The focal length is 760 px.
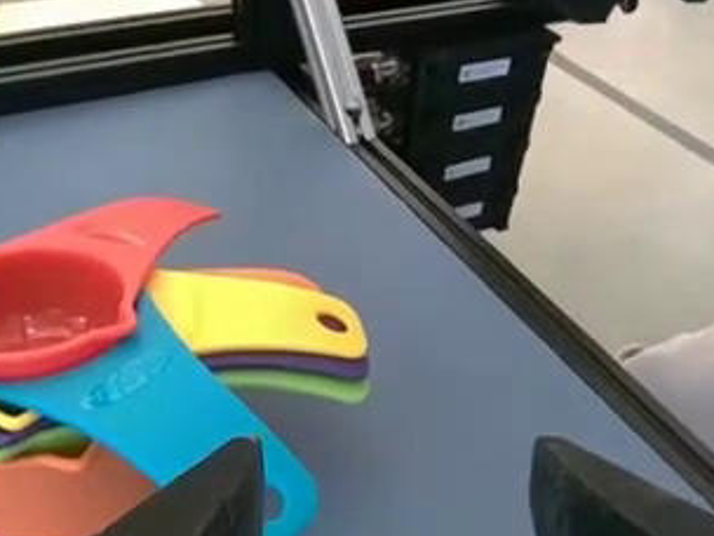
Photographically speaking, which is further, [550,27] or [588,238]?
[588,238]

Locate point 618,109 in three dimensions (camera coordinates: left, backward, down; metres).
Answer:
(-0.790, -2.381, -0.475)

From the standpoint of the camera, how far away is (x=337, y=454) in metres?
0.264

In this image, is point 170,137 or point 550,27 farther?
point 550,27

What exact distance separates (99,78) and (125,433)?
331 millimetres

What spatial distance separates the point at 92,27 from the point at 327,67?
0.166m

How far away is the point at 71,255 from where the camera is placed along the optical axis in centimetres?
23.1

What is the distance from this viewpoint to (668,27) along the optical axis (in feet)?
9.650

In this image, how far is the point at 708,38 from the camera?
2.882 metres

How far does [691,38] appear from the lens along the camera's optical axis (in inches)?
113.06

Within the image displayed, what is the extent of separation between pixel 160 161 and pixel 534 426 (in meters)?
0.246

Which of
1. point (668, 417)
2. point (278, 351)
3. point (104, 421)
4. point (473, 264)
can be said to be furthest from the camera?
point (473, 264)

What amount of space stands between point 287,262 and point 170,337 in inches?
5.73

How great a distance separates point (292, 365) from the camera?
22.2 centimetres

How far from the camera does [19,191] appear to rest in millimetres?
381

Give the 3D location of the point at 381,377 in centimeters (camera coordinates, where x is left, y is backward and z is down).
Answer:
(-0.9, -29.6, 4.3)

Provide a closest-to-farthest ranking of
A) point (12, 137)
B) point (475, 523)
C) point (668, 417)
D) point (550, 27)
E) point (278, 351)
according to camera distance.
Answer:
point (278, 351), point (475, 523), point (668, 417), point (12, 137), point (550, 27)

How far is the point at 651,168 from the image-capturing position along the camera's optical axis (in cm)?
210.9

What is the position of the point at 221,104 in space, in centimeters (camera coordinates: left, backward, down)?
(8.2, -46.6, -9.7)

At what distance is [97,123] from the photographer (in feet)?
1.445

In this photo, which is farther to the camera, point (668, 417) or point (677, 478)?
point (668, 417)

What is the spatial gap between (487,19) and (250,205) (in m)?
0.282

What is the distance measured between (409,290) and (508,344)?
0.165 feet
